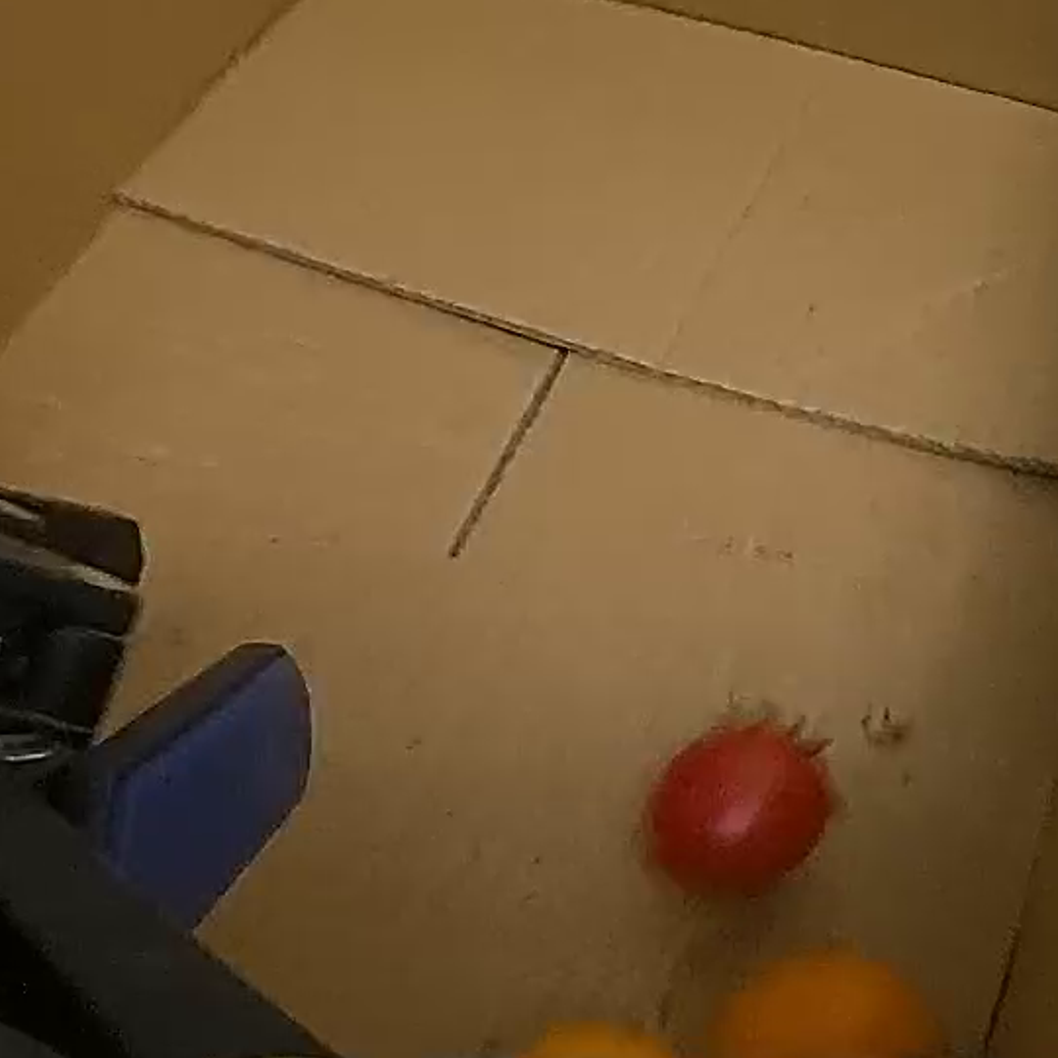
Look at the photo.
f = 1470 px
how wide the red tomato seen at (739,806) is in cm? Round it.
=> around 3 centimetres
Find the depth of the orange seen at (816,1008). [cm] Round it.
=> around 21 centimetres
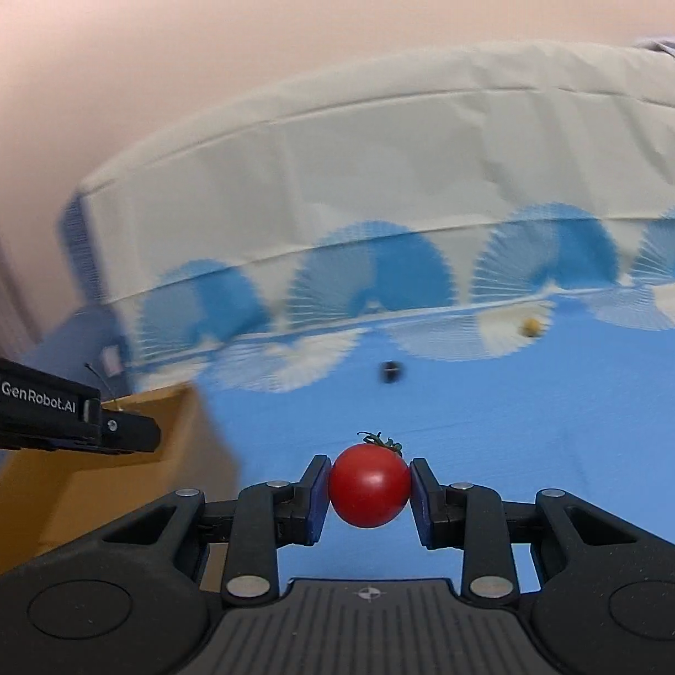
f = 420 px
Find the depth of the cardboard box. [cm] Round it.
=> around 41 centimetres
